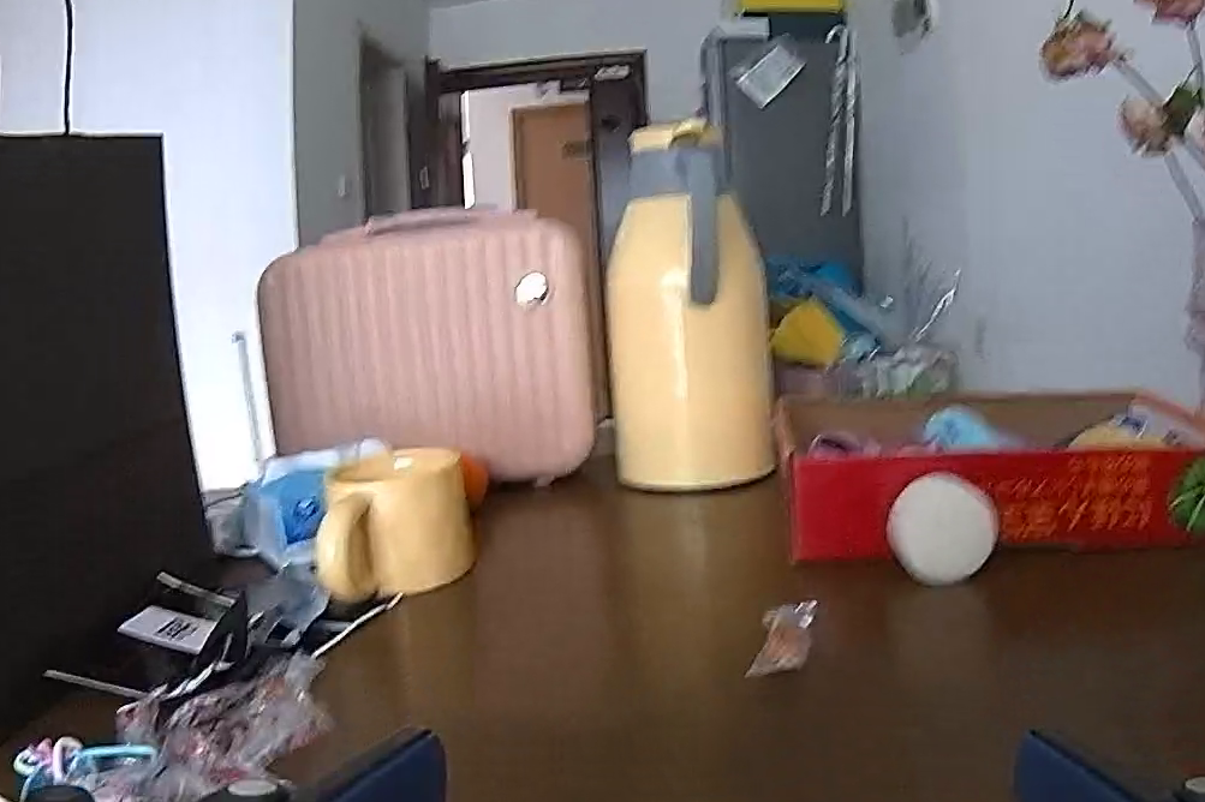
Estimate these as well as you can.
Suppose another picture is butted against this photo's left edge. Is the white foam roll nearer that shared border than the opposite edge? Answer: no
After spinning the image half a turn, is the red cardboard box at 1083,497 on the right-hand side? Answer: no
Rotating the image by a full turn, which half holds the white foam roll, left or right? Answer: right
